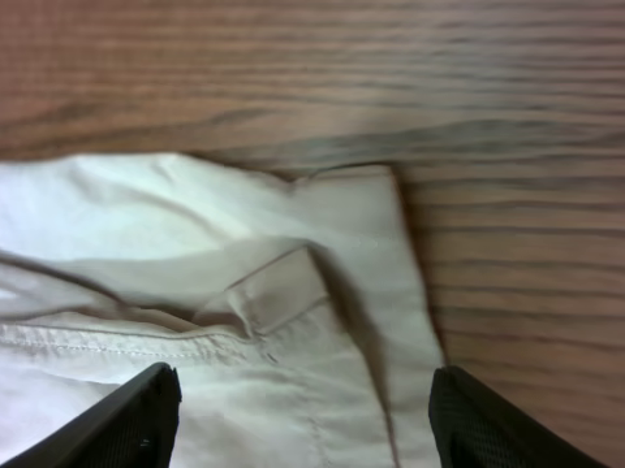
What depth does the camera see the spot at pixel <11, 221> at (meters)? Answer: 0.190m
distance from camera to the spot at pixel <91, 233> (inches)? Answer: 7.1in
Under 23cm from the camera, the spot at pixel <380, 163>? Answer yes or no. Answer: yes
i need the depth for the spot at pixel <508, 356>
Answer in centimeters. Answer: 15.4cm
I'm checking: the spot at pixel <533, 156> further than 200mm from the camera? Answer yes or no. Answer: no
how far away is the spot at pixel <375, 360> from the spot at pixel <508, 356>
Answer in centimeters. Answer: 4.8cm
